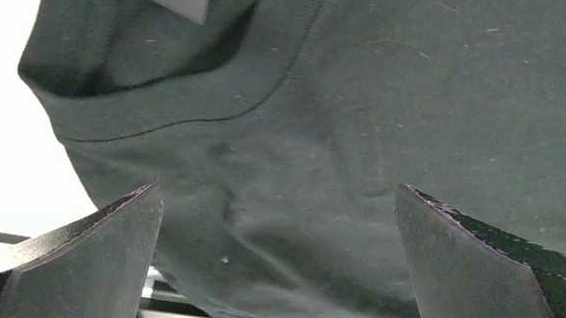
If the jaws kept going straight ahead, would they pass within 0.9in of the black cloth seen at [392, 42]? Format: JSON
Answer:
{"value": false}
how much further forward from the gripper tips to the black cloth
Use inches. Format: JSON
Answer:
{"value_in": 2.7}
